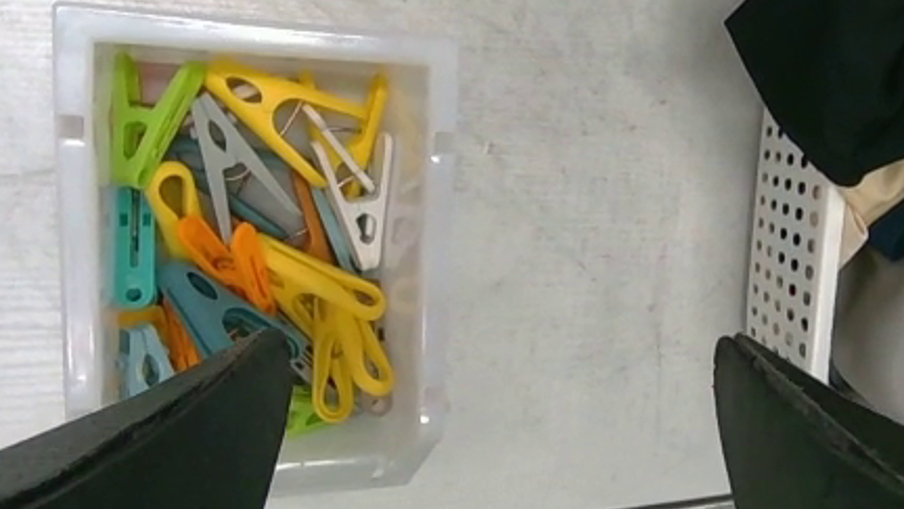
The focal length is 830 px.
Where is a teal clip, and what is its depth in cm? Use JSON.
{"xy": [134, 225], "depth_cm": 28.6}
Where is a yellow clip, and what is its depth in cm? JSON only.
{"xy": [168, 172], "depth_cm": 28.4}
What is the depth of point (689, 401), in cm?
42.7
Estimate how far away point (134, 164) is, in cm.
27.4
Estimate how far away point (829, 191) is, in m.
0.327
